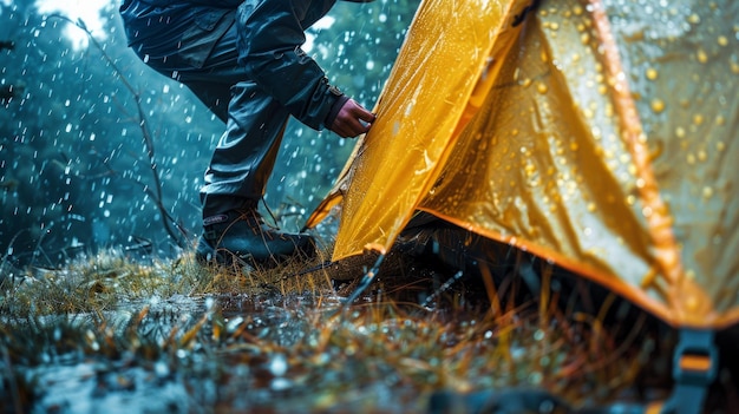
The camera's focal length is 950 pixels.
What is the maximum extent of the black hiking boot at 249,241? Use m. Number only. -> 0.29
